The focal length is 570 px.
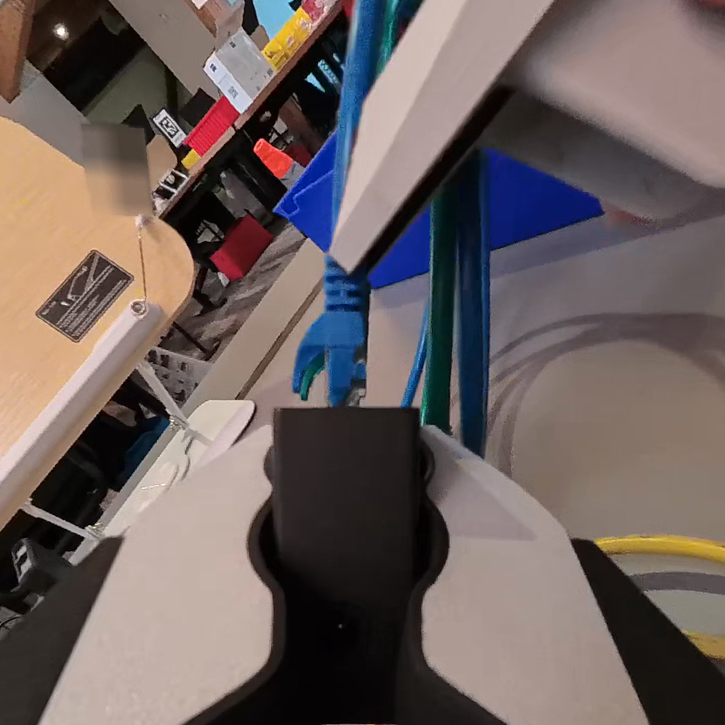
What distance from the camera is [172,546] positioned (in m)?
0.087

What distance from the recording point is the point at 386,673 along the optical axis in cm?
8.6

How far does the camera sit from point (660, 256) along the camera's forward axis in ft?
0.952

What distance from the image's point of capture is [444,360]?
0.137 meters

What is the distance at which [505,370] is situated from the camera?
0.309 meters

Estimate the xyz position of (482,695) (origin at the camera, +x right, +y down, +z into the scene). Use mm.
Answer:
(14, 39, 62)

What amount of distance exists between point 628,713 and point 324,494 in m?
0.050

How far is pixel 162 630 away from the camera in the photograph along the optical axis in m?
0.070

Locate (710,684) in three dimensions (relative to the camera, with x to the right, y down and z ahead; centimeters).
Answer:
(4.2, 3.9, 6.4)

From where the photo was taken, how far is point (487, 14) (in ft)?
0.307

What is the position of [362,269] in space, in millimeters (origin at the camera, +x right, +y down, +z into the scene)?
(0, -16, 113)

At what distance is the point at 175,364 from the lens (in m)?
2.418

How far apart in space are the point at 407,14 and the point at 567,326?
0.631ft

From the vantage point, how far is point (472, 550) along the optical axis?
0.284ft

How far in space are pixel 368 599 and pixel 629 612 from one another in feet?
0.125

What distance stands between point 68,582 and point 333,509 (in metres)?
0.041
